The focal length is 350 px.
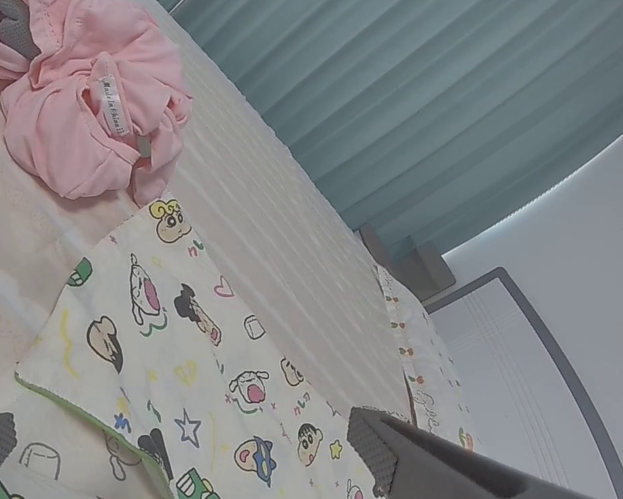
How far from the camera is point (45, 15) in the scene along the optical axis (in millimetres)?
183

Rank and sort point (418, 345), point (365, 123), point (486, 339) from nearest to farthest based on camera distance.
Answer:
1. point (418, 345)
2. point (486, 339)
3. point (365, 123)

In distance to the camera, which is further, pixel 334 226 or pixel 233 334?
pixel 334 226

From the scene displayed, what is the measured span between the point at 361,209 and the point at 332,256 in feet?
2.840

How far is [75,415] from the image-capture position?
0.496ft

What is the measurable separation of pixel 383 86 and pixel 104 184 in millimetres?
1413

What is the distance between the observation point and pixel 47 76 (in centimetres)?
20.3

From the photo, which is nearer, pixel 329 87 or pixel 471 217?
pixel 329 87

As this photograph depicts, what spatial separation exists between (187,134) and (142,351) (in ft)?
1.293

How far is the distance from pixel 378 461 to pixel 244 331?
266 millimetres

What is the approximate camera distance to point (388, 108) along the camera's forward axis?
147.4 cm

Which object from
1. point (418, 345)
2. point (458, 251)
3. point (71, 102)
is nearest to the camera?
point (71, 102)

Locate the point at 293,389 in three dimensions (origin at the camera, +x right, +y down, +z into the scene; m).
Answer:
(-0.014, 0.150, 0.374)

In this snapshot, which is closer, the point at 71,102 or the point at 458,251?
the point at 71,102

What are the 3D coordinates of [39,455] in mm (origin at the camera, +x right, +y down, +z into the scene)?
(-119, 102, 118)

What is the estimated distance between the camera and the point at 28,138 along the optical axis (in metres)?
0.186

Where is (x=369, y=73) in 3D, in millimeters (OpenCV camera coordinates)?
(269, -695, 1392)

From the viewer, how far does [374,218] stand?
176.7cm

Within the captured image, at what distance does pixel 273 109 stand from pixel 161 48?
118.8 cm

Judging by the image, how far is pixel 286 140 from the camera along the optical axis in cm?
149.5

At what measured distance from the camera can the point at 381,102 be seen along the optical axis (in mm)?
1458

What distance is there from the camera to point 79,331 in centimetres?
17.5

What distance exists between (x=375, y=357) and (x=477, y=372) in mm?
672
